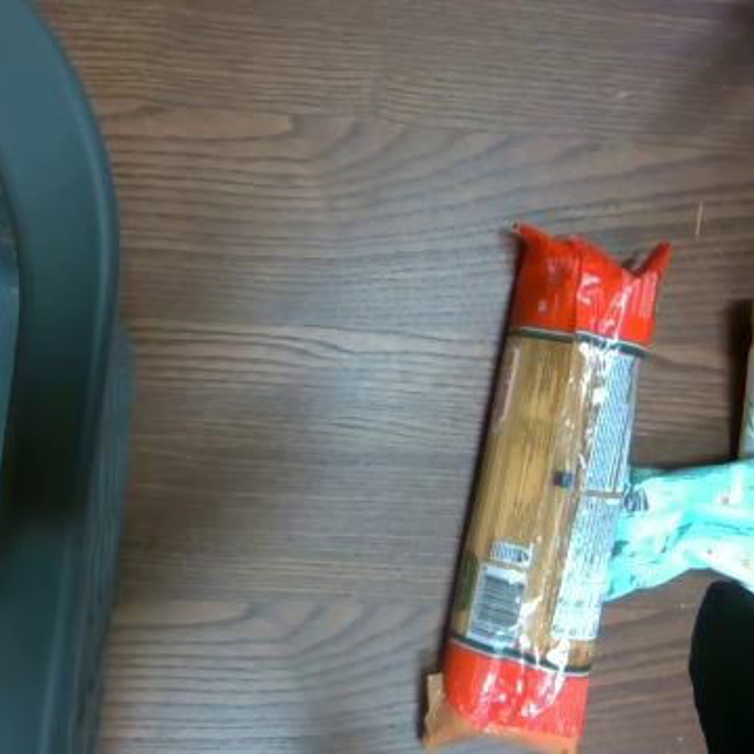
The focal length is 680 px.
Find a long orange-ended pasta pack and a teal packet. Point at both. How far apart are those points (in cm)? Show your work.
Long orange-ended pasta pack: pixel (509, 688), depth ≈ 37.6 cm
Teal packet: pixel (713, 516), depth ≈ 38.8 cm
Difference across the image ≈ 15.2 cm
Depth difference = 38.8 − 37.6 = 1.2 cm
Straight-line distance = √(difference across the image² + depth difference²) = √(15.2² + 1.2²) = 15.2 cm
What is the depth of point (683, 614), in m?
0.09
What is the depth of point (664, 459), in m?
0.42
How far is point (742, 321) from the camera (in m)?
0.42
